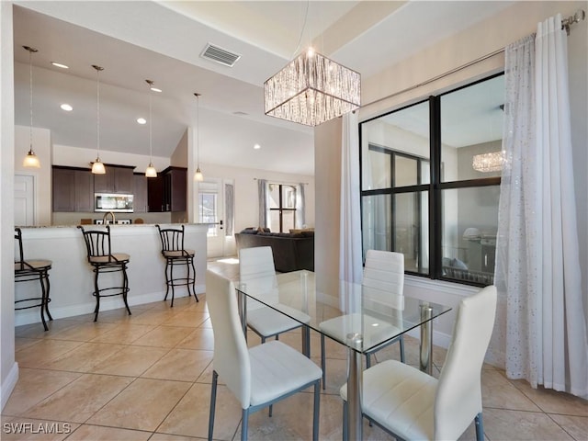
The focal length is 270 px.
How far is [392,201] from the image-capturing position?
3188 mm

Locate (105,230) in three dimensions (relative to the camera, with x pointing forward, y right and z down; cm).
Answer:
(360, -251, 13)

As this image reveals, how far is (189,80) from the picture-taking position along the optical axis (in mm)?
3535

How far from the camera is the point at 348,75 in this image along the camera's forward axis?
6.66ft

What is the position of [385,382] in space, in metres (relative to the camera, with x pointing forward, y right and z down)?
(1.28, 0.43, 0.76)

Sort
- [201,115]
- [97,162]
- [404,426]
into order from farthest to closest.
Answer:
[201,115]
[97,162]
[404,426]

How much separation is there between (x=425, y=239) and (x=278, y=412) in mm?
2136

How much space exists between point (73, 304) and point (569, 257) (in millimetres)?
4963

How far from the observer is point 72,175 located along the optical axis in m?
5.54

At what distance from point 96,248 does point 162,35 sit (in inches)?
112

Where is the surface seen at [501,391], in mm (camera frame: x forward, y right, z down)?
(1912, 1460, 1207)

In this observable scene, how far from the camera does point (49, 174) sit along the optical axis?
5.29 meters

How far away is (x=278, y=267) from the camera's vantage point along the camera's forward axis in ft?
20.9

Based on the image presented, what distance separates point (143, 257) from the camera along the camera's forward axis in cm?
400

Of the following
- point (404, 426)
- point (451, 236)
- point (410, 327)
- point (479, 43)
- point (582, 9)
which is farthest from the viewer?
point (451, 236)

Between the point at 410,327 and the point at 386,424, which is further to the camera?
the point at 410,327

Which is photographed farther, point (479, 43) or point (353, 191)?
point (353, 191)

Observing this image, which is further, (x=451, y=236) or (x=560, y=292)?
(x=451, y=236)

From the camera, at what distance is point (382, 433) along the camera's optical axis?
157 cm

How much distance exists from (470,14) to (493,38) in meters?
0.27

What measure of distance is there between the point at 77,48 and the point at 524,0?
4.05 metres

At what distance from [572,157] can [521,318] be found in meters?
1.17

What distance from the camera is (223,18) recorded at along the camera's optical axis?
2496 mm
